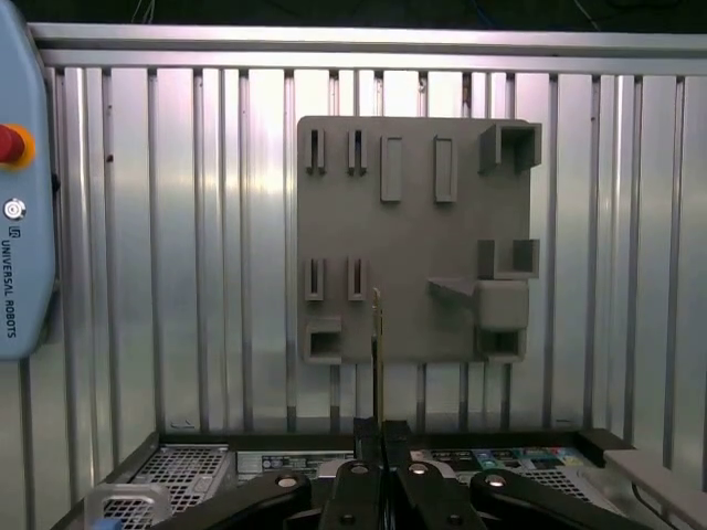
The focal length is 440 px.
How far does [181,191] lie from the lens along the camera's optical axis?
386mm

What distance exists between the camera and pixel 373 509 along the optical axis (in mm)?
94

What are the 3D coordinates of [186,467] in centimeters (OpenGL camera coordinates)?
(-13.4, -15.9, -35.1)

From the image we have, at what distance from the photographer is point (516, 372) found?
1.326 ft

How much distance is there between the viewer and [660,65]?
15.59 inches

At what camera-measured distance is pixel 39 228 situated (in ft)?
1.148

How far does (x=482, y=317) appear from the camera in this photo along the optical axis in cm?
25.5

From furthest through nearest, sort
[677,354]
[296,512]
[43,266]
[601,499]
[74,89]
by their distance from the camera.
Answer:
[677,354] > [74,89] > [43,266] > [601,499] > [296,512]

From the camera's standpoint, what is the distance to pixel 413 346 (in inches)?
15.54

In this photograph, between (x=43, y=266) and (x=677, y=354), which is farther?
(x=677, y=354)

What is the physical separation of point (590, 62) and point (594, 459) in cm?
34.9

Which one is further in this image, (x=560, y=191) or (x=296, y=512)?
(x=560, y=191)

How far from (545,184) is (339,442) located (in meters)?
0.296

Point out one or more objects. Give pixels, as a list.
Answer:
- stick (378, 353)

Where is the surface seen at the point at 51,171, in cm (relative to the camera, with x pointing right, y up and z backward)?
(-25.4, 8.4, -36.6)

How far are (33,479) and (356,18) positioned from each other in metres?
1.227

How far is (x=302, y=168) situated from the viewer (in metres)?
0.382

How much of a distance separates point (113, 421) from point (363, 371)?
23.2 centimetres
